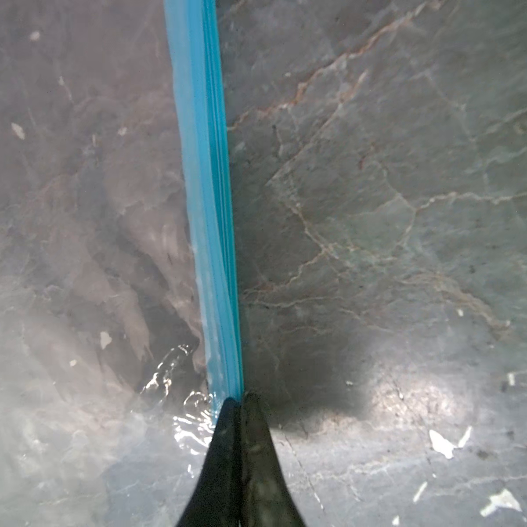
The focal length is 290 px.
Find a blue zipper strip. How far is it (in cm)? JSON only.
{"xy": [214, 293], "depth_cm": 8.9}
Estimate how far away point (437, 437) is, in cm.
8.5
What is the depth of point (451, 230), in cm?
7.6
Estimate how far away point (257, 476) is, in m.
0.064
